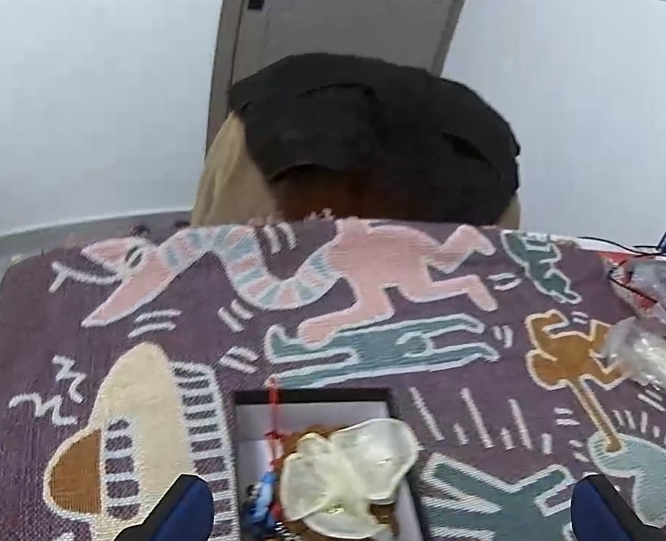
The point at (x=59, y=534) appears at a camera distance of 214 mm.
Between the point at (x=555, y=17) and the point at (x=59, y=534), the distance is 1563 mm.
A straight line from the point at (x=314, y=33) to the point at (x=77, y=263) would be 1391 mm long.
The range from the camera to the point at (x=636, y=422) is 366 mm.
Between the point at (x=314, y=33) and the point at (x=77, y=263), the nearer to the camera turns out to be the point at (x=77, y=263).
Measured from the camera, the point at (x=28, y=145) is 1340 mm away.
